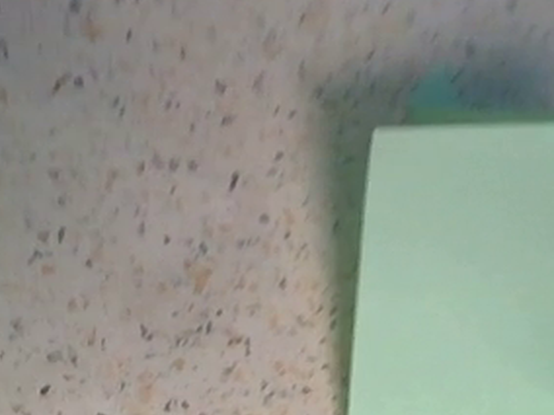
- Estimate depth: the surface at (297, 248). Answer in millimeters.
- 193 mm.
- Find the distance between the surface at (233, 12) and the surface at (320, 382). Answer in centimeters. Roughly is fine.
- 10 cm.
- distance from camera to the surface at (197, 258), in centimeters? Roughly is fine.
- 17 cm.
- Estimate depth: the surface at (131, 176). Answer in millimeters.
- 162 mm.
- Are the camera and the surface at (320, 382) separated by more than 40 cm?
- No.
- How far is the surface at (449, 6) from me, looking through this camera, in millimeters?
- 233 mm.
